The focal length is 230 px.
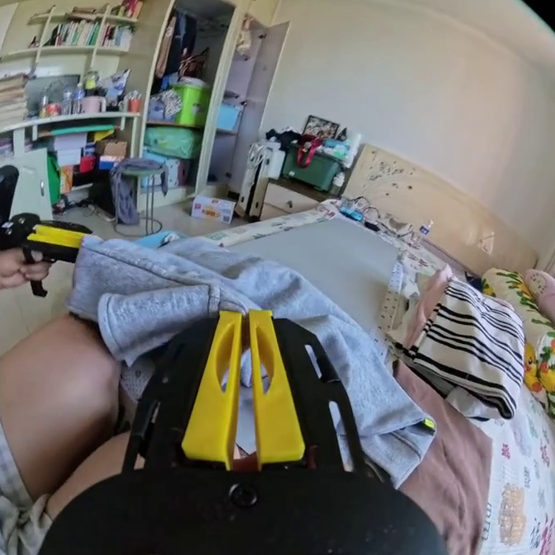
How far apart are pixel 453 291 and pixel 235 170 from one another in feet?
11.659

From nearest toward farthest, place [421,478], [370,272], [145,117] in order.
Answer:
[421,478] < [370,272] < [145,117]

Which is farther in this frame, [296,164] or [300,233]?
[296,164]

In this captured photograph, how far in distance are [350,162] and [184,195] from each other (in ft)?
7.337

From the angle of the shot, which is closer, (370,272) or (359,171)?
(370,272)

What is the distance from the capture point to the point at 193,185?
3.058 m

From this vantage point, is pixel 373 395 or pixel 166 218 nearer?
pixel 373 395

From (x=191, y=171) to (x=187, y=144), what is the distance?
1.358 ft

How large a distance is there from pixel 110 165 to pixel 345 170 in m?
2.694

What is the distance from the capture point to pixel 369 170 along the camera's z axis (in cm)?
263.4

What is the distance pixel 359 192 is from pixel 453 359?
8.495 feet

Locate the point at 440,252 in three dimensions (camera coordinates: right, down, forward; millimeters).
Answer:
(1933, -356, 2411)

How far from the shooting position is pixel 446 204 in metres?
2.299

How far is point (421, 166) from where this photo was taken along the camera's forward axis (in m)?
2.342

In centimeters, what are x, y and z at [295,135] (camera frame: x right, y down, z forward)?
(25.2, -173.2, 259.9)

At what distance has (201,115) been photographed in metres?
2.597

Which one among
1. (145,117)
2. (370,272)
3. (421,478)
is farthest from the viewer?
(145,117)

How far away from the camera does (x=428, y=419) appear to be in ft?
1.271

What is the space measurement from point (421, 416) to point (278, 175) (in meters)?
2.920

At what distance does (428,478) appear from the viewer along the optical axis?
0.299m

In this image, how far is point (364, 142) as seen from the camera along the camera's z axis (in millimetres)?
2586

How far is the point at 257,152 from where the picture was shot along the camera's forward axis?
103.07 inches

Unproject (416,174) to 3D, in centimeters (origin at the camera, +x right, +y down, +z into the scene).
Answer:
(163.5, -125.3, 238.7)
